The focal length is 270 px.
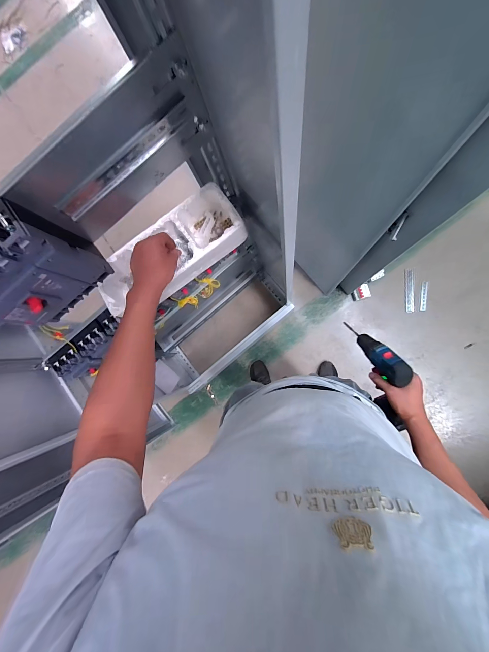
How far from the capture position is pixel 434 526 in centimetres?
21.0

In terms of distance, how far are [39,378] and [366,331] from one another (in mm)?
1391

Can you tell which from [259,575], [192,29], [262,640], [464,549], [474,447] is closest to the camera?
[262,640]

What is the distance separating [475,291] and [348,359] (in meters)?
0.66

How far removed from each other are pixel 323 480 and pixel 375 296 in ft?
4.35

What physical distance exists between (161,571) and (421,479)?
0.774 ft

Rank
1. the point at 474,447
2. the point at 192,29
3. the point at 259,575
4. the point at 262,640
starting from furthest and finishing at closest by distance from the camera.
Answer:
the point at 474,447
the point at 192,29
the point at 259,575
the point at 262,640

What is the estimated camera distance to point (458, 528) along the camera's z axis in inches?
8.35

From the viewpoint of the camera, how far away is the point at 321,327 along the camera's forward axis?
1.44m

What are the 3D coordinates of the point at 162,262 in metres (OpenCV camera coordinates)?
(-0.146, -0.114, 0.483)

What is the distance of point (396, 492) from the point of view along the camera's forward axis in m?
0.23

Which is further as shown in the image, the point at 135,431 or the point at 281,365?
the point at 281,365

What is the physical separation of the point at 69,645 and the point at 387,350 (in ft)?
1.94

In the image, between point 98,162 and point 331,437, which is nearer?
point 331,437

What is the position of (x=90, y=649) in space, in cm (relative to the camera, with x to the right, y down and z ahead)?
(-9.3, 19.7, 17.0)

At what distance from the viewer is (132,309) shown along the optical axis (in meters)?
0.44

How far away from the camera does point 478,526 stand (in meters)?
0.22

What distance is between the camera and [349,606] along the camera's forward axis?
0.531 ft

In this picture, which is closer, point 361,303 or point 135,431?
point 135,431

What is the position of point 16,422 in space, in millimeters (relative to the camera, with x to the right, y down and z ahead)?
(-559, 236, 677)

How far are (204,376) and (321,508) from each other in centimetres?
120.6

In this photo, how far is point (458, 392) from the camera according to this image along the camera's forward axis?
1328 millimetres

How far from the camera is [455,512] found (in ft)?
0.74
